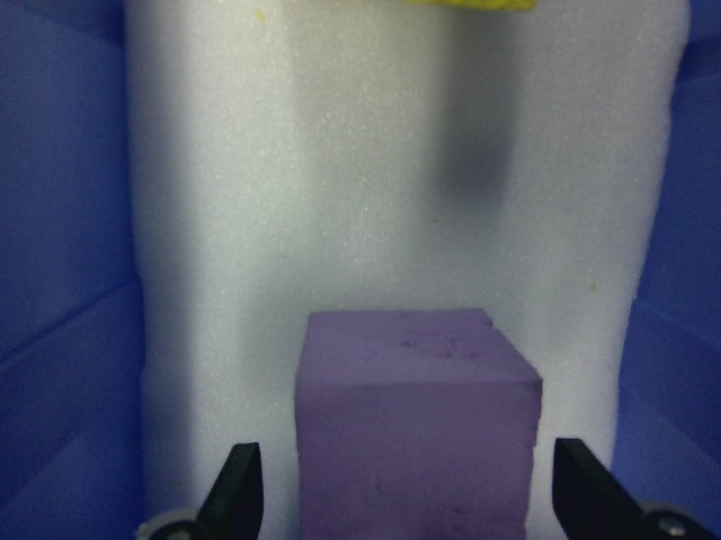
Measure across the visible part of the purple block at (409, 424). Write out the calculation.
Physical size ≈ 5.7 cm
Edges: (296, 424), (537, 424)
Size in the image = 537 - 296 = 241 px
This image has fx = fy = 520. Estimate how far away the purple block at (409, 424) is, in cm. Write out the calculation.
Depth = focal length · physical size / size in the image = 520 · 5.7 / 241 = 12.3 cm
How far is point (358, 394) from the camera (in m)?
0.121
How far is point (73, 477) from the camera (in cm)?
13.9
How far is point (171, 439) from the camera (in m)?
0.181
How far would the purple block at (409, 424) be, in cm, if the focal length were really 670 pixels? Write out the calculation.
Depth = focal length · physical size / size in the image = 670 · 5.7 / 241 = 15.8 cm
